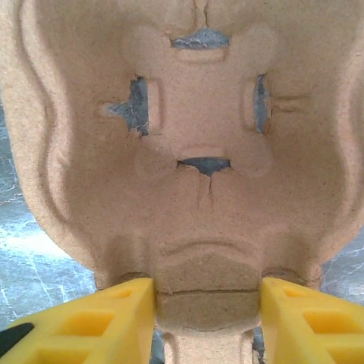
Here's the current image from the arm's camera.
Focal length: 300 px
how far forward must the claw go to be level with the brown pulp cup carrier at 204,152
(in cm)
About 4.1 centimetres.

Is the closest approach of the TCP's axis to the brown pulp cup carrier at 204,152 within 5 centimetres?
Yep.

